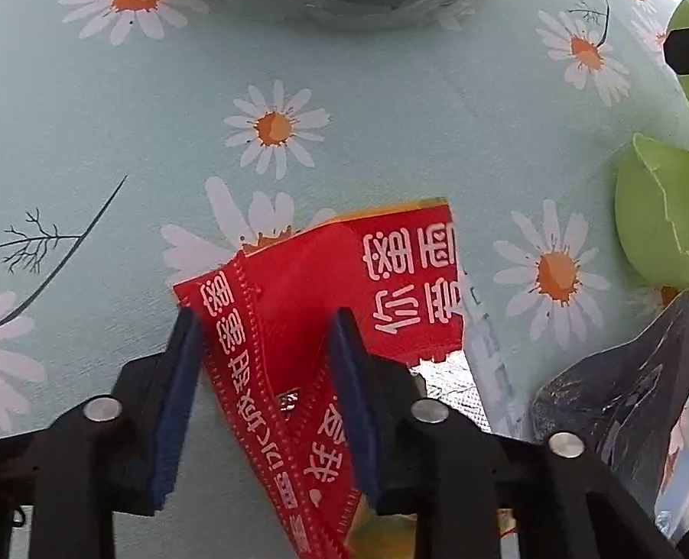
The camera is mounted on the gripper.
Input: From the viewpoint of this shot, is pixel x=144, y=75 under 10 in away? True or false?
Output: true
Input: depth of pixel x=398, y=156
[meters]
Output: roughly 0.163 m
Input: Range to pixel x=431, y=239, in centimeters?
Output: roughly 12.0 cm
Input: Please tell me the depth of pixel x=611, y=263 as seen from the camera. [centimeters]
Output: roughly 17.4 cm
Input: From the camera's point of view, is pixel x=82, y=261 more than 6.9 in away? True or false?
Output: false
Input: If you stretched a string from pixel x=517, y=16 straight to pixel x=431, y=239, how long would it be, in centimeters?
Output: roughly 16.1 cm
